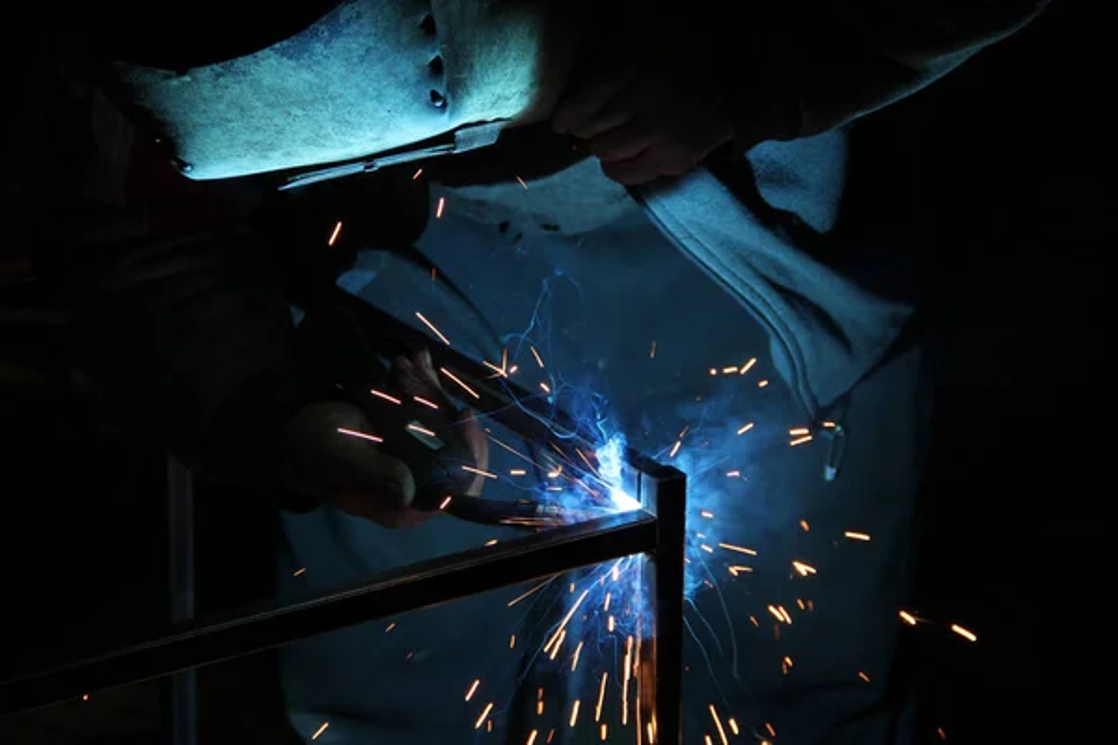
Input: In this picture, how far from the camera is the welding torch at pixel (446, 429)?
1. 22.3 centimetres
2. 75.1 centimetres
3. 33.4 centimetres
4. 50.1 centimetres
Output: 2
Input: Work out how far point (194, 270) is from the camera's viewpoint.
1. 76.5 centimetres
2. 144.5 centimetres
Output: 1
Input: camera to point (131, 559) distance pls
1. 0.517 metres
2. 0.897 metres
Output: 2
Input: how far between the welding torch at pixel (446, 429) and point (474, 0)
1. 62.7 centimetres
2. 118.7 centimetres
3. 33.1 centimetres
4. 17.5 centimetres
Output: 3
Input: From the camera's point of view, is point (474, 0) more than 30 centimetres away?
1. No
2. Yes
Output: 2
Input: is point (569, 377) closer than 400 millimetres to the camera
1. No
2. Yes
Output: 1
